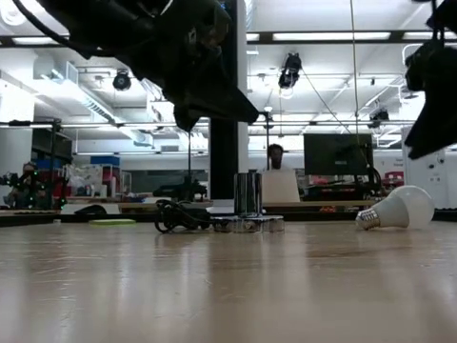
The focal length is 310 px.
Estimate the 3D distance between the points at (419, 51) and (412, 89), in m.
0.065
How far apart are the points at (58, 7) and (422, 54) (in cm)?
44.6
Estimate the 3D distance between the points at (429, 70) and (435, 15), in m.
0.101
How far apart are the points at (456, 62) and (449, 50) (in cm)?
1.9
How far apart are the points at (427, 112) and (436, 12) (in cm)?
13.7
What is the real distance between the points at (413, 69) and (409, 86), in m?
0.037
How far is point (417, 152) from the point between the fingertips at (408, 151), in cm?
2.3
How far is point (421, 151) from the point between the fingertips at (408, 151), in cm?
2.6
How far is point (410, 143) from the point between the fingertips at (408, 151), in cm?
2.6
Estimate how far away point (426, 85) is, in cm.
38.4
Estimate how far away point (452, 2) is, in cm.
39.1
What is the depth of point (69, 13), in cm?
33.9
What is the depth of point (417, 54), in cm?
42.1
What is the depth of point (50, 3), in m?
0.325
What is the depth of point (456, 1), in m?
0.389
